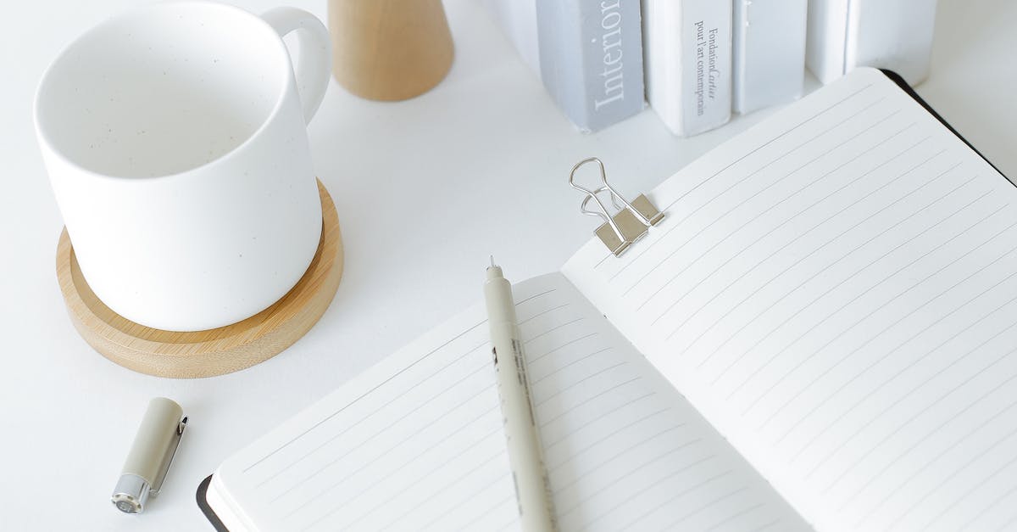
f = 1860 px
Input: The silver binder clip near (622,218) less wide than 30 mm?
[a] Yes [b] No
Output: a
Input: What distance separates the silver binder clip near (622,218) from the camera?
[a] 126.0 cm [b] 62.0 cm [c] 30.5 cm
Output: b
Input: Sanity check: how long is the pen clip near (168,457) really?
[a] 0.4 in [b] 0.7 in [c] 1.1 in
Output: c
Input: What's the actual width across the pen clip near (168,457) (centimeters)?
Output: 0.3 cm
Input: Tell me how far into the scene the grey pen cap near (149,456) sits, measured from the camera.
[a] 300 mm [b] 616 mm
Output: b
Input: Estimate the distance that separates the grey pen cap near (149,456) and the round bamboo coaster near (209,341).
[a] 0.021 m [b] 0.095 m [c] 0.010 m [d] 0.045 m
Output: d
